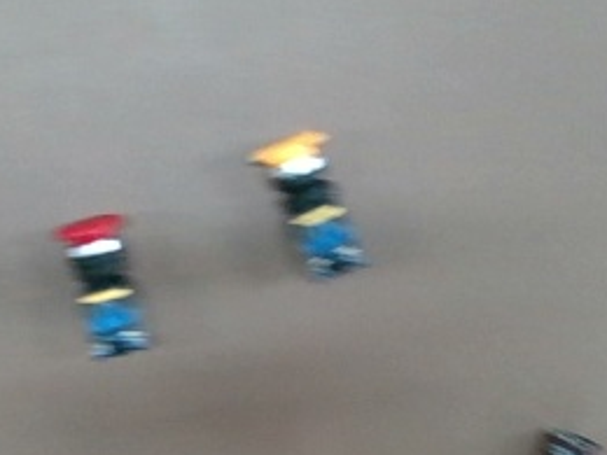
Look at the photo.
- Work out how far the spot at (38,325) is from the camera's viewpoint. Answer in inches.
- 20.4 in.
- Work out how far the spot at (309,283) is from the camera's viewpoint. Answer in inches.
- 21.3 in.
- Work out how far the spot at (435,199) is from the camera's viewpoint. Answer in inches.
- 21.5 in.
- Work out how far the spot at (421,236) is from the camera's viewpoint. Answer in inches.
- 21.5 in.
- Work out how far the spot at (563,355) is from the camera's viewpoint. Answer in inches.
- 22.4 in.
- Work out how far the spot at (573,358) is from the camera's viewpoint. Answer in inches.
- 22.4 in.
